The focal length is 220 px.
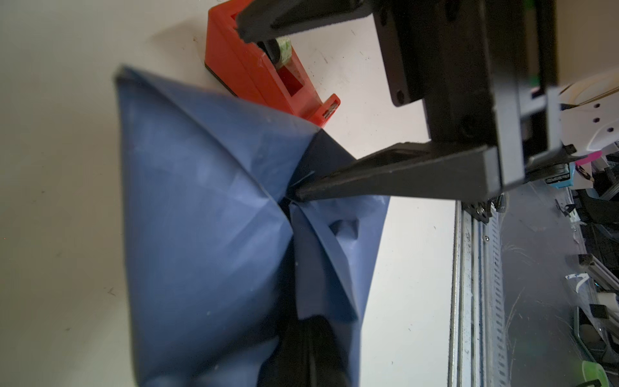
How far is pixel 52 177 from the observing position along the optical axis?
167 mm

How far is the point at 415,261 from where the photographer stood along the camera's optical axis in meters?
0.32

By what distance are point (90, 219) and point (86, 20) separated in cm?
18.6

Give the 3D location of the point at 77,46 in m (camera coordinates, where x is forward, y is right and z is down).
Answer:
(0.200, -0.214, -0.127)

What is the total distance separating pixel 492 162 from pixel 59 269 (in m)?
0.27

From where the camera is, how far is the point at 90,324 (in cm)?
15.5

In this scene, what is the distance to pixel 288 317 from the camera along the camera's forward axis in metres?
0.09

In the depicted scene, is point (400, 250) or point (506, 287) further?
point (506, 287)

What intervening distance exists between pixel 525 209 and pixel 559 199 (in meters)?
0.27

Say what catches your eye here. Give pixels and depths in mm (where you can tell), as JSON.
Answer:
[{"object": "red tape dispenser", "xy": [264, 77], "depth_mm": 220}, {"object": "gift box", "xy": [322, 150]}]

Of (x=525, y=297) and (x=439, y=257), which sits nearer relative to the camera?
(x=439, y=257)

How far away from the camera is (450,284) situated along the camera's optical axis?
0.34 m

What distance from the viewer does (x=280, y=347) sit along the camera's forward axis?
0.07 meters

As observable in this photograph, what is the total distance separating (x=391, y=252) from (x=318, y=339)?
0.26 meters

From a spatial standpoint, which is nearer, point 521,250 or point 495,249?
point 495,249

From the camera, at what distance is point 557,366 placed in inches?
15.77

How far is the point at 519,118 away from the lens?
75mm

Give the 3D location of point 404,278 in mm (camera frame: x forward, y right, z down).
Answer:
(301, 134, 113)
